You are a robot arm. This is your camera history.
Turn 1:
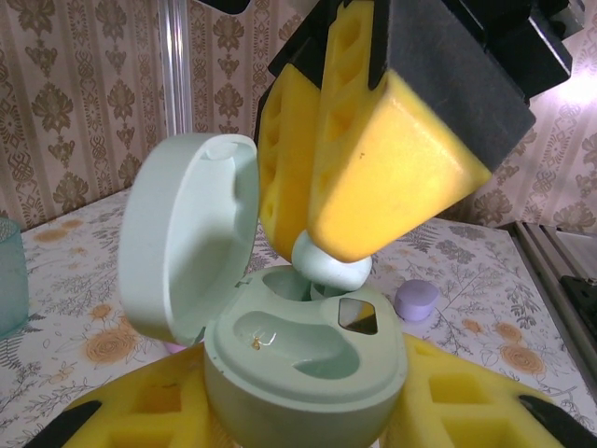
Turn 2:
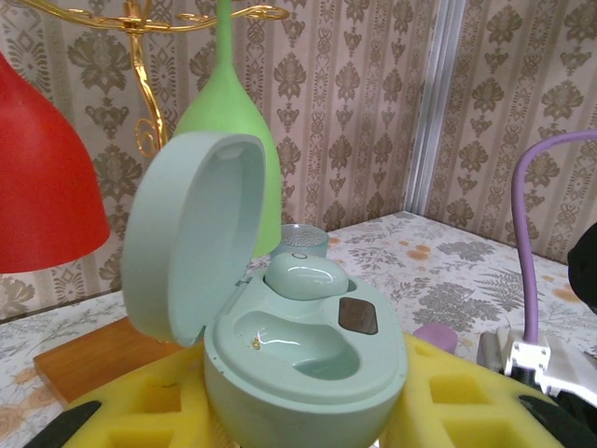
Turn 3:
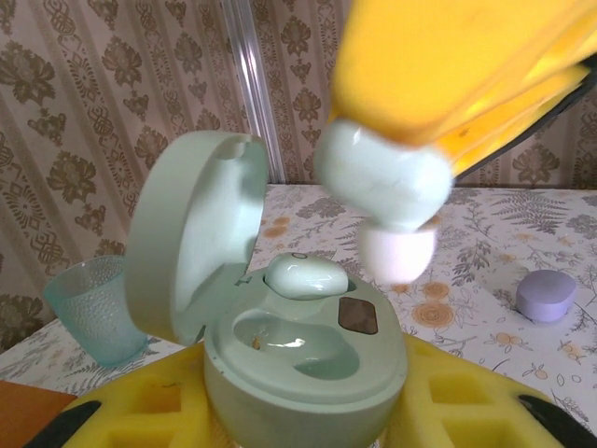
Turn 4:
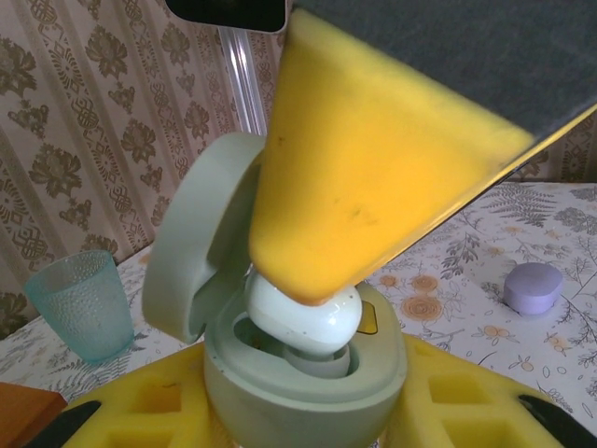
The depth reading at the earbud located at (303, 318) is 60 mm.
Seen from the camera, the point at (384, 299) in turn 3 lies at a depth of 89 mm.
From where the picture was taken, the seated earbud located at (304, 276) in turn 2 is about 87 mm away.
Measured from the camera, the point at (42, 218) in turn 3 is 471 mm away.
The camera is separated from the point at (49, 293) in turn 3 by 343 mm.
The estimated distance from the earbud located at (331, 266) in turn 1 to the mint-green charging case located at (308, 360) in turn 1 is 23 mm.
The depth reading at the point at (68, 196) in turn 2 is 216 mm.
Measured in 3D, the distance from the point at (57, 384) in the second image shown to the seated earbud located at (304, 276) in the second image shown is 344 mm.
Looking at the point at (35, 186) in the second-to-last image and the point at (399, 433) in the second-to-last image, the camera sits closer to the point at (399, 433) in the second-to-last image.
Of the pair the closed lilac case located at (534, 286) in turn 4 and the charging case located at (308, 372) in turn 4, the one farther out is the closed lilac case.
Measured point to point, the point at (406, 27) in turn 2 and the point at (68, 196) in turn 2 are 747 mm apart.
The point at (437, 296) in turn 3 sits 385 mm from the camera.
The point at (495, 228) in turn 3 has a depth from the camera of 488 mm.
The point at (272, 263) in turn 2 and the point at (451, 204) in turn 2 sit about 889 mm from each other.
